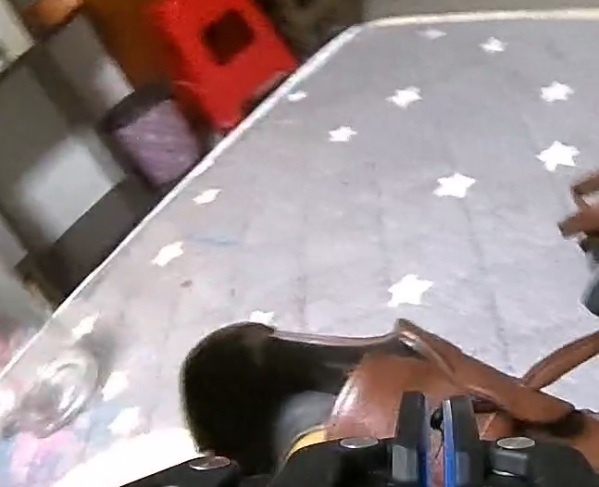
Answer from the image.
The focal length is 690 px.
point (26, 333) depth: 440 mm
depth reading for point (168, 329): 474 mm
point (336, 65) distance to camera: 672 mm
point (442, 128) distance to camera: 488 mm
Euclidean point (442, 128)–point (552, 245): 166 mm
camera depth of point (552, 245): 349 mm
